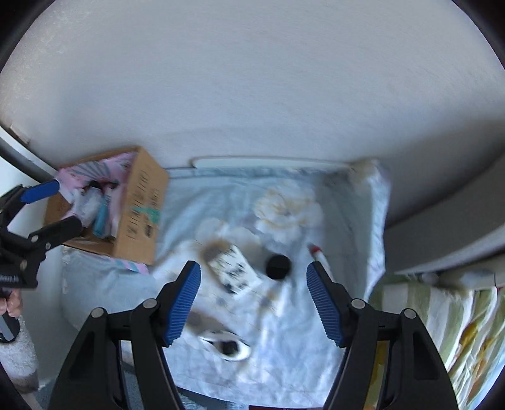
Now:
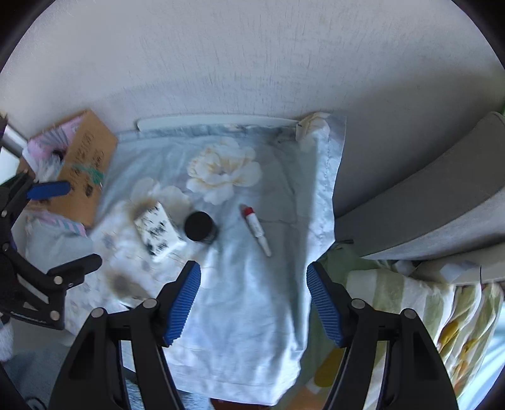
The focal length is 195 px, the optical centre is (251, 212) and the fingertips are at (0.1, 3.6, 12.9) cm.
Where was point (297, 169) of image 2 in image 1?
[352, 210]
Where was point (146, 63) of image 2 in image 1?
[213, 108]
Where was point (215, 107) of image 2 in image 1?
[279, 151]
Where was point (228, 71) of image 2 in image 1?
[297, 124]
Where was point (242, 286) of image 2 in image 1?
[312, 312]
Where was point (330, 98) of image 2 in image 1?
[382, 148]
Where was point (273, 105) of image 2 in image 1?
[333, 153]
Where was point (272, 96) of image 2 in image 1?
[334, 145]
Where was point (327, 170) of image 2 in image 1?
[380, 213]
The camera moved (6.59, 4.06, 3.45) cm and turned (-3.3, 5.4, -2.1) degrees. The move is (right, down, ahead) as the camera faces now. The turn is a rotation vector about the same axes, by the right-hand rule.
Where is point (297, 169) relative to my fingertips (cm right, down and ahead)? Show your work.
Match in image 1: (352, 210)
Lens distortion: too large to triangulate
Depth ≈ 23.0 cm
Right of the camera ≈ 5.6 cm
Down from the camera ≈ -5.3 cm
From the fingertips = (right, down, depth) - fingertips = (5.6, -5.3, 23.0) - (0.1, 3.6, 12.9) = (5.5, -8.9, 10.1) cm
Between the fingers? no
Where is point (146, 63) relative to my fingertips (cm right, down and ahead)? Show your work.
Match in image 1: (213, 108)
Lens distortion: too large to triangulate
Depth ≈ 15.3 cm
Right of the camera ≈ -12.5 cm
Down from the camera ≈ -17.7 cm
From the fingertips = (right, down, depth) - fingertips = (-12.5, -17.7, 15.3) - (0.1, 3.6, 12.9) = (-12.6, -21.3, 2.4) cm
Between the fingers? no
